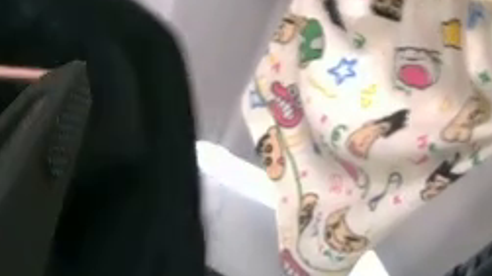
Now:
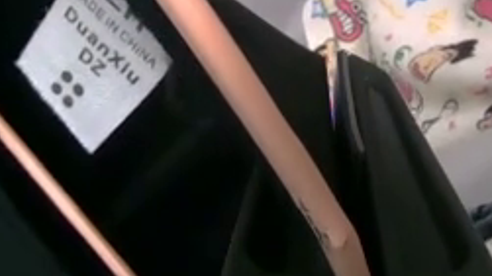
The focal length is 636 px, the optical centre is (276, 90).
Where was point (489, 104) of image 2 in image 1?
[429, 173]
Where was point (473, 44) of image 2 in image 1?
[405, 113]
